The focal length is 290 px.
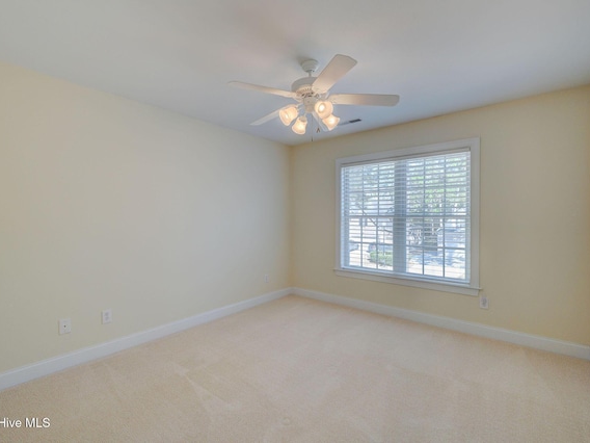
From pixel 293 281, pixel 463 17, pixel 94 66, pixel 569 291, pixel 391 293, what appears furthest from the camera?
pixel 293 281

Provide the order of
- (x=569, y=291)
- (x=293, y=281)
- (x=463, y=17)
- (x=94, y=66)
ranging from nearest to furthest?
(x=463, y=17), (x=94, y=66), (x=569, y=291), (x=293, y=281)

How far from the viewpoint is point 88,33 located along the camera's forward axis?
5.74ft

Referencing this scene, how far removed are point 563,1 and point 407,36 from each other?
0.75 m

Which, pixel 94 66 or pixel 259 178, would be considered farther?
pixel 259 178

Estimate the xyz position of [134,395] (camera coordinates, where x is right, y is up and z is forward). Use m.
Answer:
(-1.12, -1.21, 2.01)

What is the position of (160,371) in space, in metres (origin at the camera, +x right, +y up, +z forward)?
(-1.09, -1.21, 2.33)

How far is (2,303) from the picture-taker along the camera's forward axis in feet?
6.80

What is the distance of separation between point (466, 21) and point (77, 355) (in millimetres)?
3687

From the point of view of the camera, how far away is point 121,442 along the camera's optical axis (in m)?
1.59

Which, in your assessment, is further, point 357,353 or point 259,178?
point 259,178

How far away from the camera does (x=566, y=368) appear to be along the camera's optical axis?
2431mm

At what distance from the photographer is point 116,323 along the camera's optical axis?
2.69m

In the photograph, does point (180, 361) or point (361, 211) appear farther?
point (361, 211)

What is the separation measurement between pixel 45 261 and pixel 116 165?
3.22ft

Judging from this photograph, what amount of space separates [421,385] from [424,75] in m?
2.36

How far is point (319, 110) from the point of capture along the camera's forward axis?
1891 millimetres

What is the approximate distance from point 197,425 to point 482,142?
3.46 metres

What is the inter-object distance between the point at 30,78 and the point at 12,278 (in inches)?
59.6

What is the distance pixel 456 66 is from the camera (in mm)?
2204

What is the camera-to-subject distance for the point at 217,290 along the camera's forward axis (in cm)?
359

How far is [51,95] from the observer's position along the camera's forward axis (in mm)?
2283

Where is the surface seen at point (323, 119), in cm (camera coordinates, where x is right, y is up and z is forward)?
(19, 70, 200)
